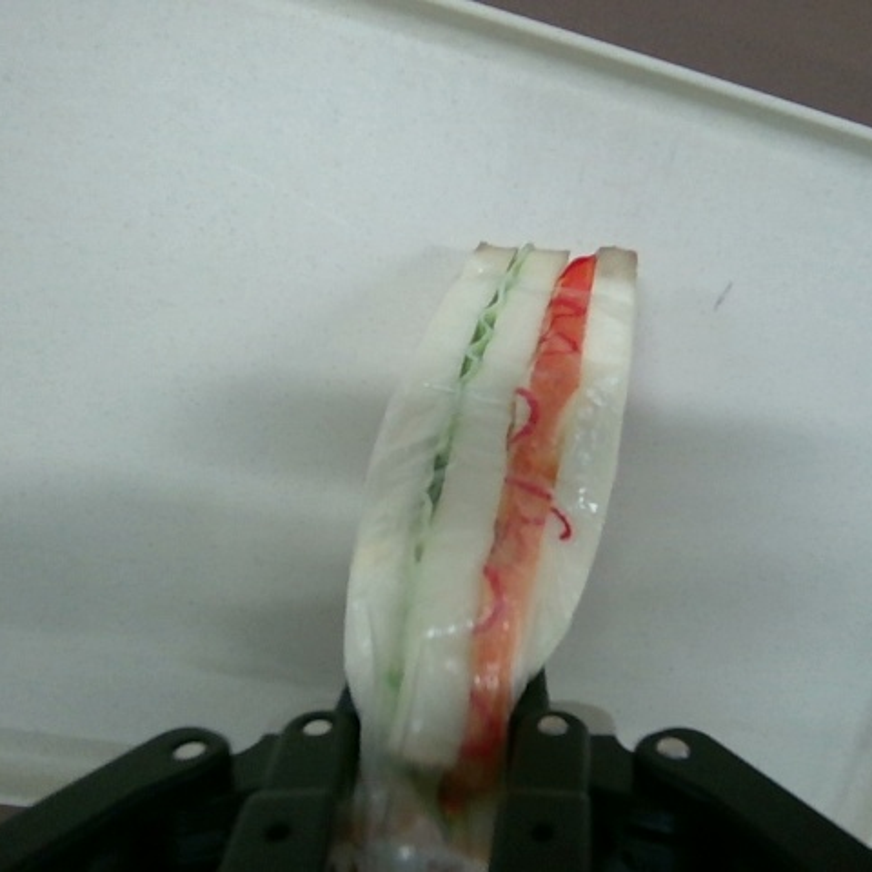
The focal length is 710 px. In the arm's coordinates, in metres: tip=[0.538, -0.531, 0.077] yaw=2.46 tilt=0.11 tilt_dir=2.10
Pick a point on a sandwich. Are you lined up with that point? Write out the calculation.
Sandwich: pixel (489, 527)
Going straight down, the gripper lands at: (459, 671)
Offset right in the picture ≈ 0.007 m
Offset up in the picture ≈ 0.043 m
Picture right, in the arm's axes = (cos(yaw), sin(yaw)) = (cos(2.46), sin(2.46)) = (-0.777, 0.630)
Picture up, in the arm's axes = (-sin(yaw), cos(yaw)) = (-0.630, -0.777)
Move = offset right · picture right + offset up · picture up = 0.007 · (-0.777, 0.630) + 0.043 · (-0.630, -0.777) = (-0.033, -0.029) m
Goal = tip + move = (0.538, -0.531) + (-0.033, -0.029) = (0.505, -0.560) m
Length of the move = √((-0.033)² + (-0.029)²) = 0.044 m
Lined up (within 0.02 m)? 0.044 ≥ 0.02, so no
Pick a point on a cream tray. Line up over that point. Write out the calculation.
Cream tray: pixel (144, 273)
Going straight down, the gripper lands at: (459, 671)
Offset right in the picture ≈ -0.085 m
Offset up in the picture ≈ 0.093 m
Picture right, in the arm's axes = (cos(yaw), sin(yaw)) = (cos(2.46), sin(2.46)) = (-0.777, 0.630)
Picture up, in the arm's axes = (-sin(yaw), cos(yaw)) = (-0.630, -0.777)
Move = offset right · picture right + offset up · picture up = -0.085 · (-0.777, 0.630) + 0.093 · (-0.630, -0.777) = (0.007, -0.126) m
Goal = tip + move = (0.538, -0.531) + (0.007, -0.126) = (0.545, -0.657) m
Length of the move = √(0.007² + (-0.126)²) = 0.126 m
Lined up before moving (within 0.02 m)? 0.126 ≥ 0.02, so no
